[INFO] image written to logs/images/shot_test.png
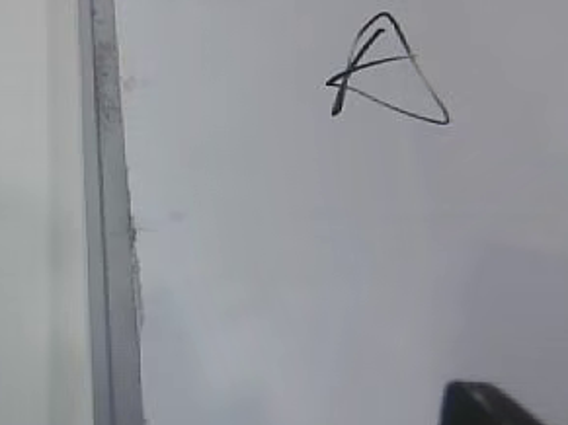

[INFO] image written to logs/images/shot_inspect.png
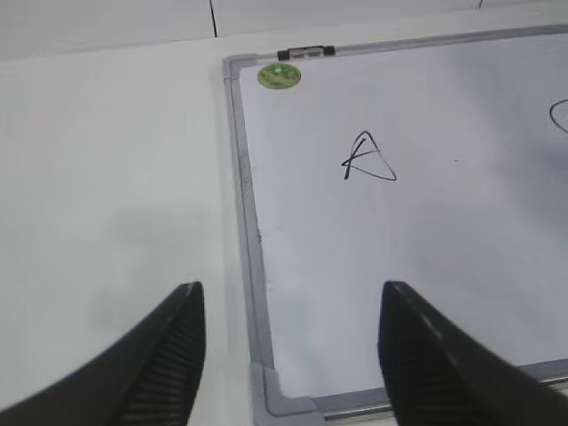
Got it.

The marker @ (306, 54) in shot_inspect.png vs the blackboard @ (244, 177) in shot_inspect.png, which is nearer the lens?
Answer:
The blackboard
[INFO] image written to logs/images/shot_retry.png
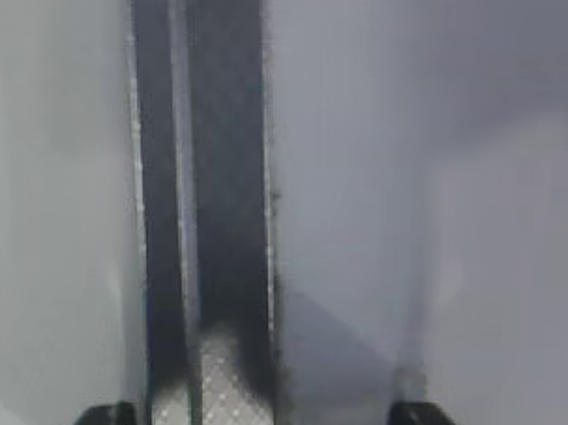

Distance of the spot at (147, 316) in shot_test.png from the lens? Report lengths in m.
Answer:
0.313 metres
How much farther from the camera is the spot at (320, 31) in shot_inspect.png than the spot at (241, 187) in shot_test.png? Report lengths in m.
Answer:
0.136 metres
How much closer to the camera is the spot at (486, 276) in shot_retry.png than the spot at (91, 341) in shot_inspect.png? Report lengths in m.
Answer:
0.184 metres
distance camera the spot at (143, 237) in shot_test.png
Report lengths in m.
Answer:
0.332 metres
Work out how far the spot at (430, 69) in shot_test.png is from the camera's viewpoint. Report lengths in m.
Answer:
0.391 metres
